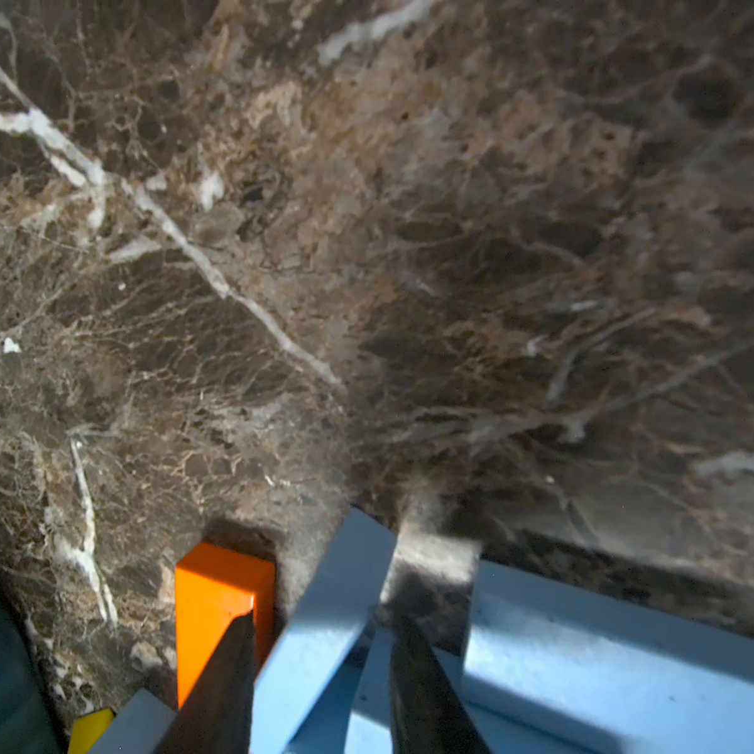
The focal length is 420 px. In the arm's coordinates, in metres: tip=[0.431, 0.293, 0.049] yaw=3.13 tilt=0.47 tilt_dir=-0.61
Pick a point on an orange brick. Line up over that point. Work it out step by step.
Orange brick: at (221, 579)
Where the gripper would land: (323, 624)
Gap right in the image: about -0.038 m
Gap up in the image: about -0.009 m (measured in the arm's xy plane; from this camera angle, the point appears above the landing spot)
Image right, in the arm's axes = (cos(yaw), sin(yaw)) = (cos(3.13), sin(3.13)) = (-1.000, 0.012)
Image up, in the arm's axes = (-sin(yaw), cos(yaw)) = (-0.012, -1.000)
Move = gap right * image right + gap up * image up = -0.038 * (-1.000, 0.012) + (-0.009) * (-0.012, -1.000) = (0.038, 0.009) m
Goal = tip + move = (0.431, 0.293) + (0.038, 0.009) = (0.469, 0.302) m
Length of the move = sqrt(0.038^2 + 0.009^2) = 0.039 m
Lined up before the move (within 0.02 m)? 0.039 >= 0.02, so no
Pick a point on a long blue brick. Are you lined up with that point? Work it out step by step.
Long blue brick: at (338, 603)
Where the gripper would land: (323, 624)
Gap right in the image: about 0.003 m
Gap up in the image: about 0.005 m
Image right, in the arm's axes = (cos(yaw), sin(yaw)) = (cos(3.13), sin(3.13)) = (-1.000, 0.012)
Image up, in the arm's axes = (-sin(yaw), cos(yaw)) = (-0.012, -1.000)
Move = gap right * image right + gap up * image up = 0.003 * (-1.000, 0.012) + 0.005 * (-0.012, -1.000) = (-0.003, -0.005) m
Goal = tip + move = (0.431, 0.293) + (-0.003, -0.005) = (0.428, 0.288) m
Length of the move = sqrt((-0.003)^2 + (-0.005)^2) = 0.006 m
Lined up (within 0.02 m)? 0.006 < 0.02, so yes
